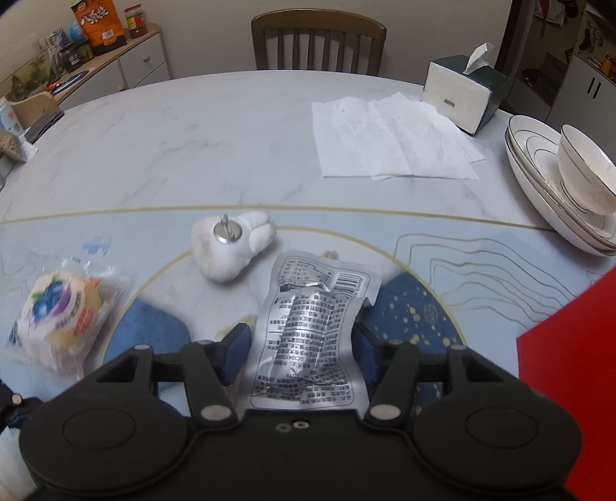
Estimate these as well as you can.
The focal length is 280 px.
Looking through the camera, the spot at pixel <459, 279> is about 19.0 centimeters away.
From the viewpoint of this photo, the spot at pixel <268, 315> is 15.3 centimeters away.
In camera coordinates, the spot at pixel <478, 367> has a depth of 7.2 centimeters.
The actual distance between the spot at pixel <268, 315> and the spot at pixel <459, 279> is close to 14.0 centimeters.
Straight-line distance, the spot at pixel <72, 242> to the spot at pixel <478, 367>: 31.0 centimeters.
